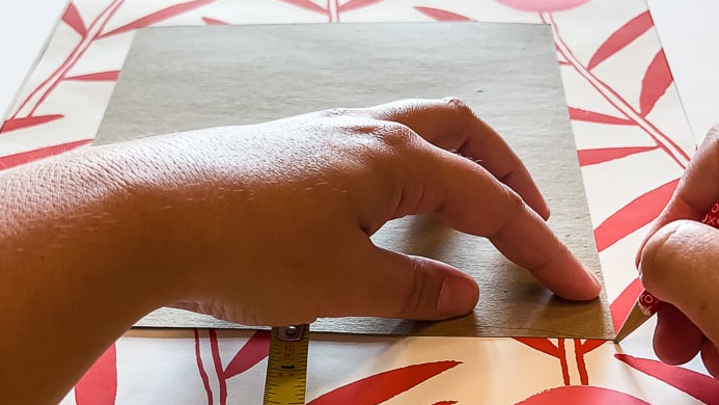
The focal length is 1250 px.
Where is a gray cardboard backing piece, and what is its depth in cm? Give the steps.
Pixel: (376, 78)
Edge pixels: (138, 35), (592, 231)
Size in the image = sqrt((592 - 138)**2 + (231 - 35)**2) = 495 px
True size ~ 18.8 cm
Distance from the camera = focal length * true size / size in the image = 1250 * 18.8 / 495 = 47.5 cm
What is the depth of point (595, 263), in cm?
39.9
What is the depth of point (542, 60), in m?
0.48
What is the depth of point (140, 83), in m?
0.49
